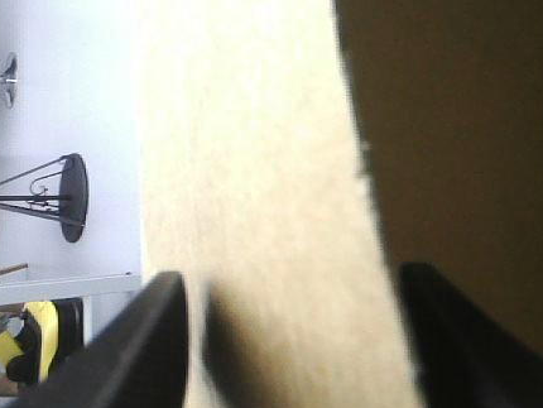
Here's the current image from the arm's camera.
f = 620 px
**Question:** Depth of pixel (179,365) from the viewer?
A. 43 mm B. 26 mm C. 113 mm D. 69 mm
**Answer:** C

**Question:** How far off is pixel (179,365) from pixel (46,404)?
A. 37 mm B. 62 mm
**Answer:** A

**Question:** How far away from the viewer does pixel (149,329) sit?
A. 546 mm B. 305 mm C. 96 mm D. 171 mm
**Answer:** C

